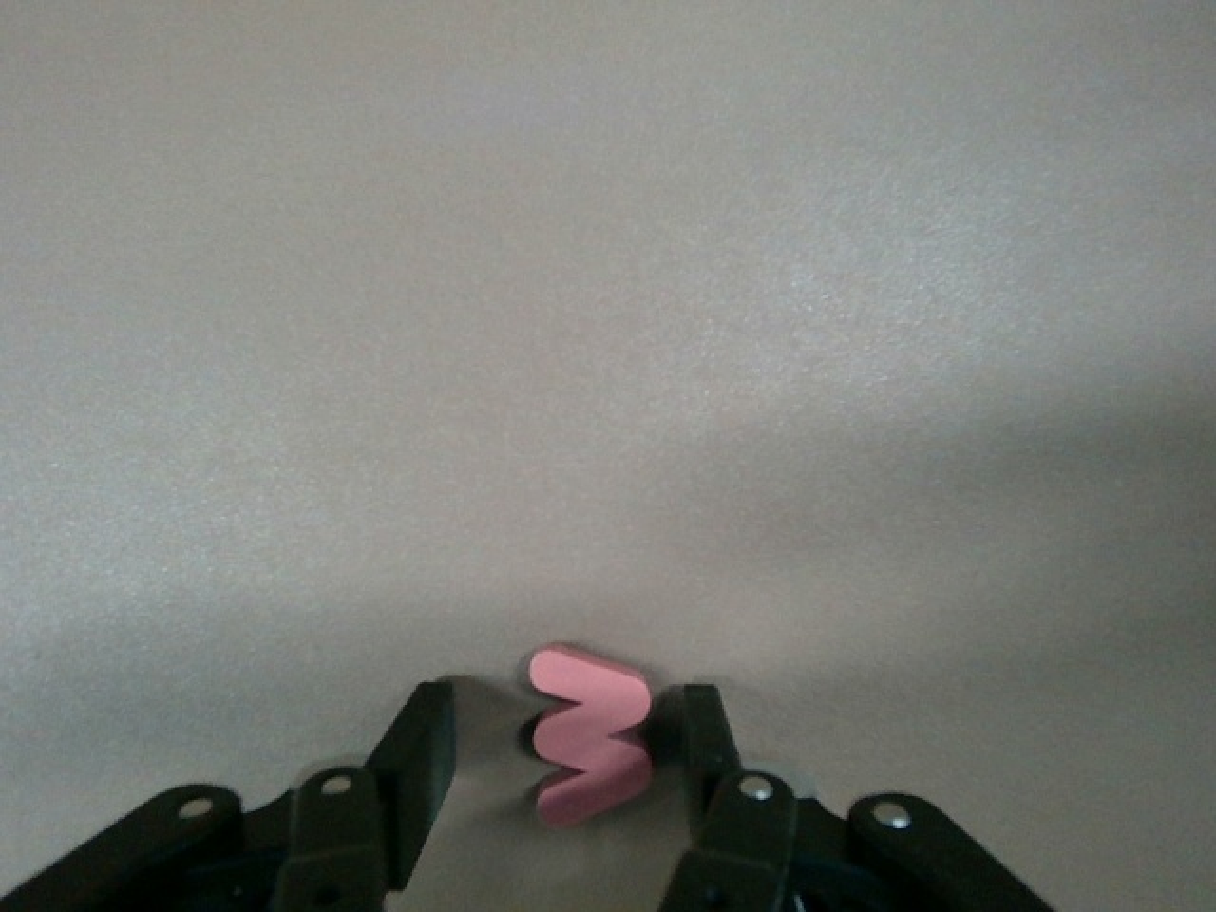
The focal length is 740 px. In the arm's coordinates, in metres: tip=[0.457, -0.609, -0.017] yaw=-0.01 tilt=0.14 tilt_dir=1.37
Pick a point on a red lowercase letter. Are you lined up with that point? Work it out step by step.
Red lowercase letter: at (593, 759)
Spot straight below the gripper: (567, 742)
Error right in the picture ≈ 0.006 m
Error up in the picture ≈ 0.001 m
Picture right, in the arm's axes = (cos(yaw), sin(yaw)) = (cos(-0.01), sin(-0.01)) = (1.000, -0.010)
Picture up, in the arm's axes = (-sin(yaw), cos(yaw)) = (0.010, 1.000)
Move = error right × picture right + error up × picture up = 0.006 × (1.000, -0.010) + 0.001 × (0.010, 1.000) = (0.006, 0.001) m
Target = tip + move = (0.457, -0.609) + (0.006, 0.001) = (0.463, -0.608) m
Length of the move = √(0.006² + 0.001²) = 0.006 m
Lined up (within 0.02 m)? 0.006 < 0.02, so yes
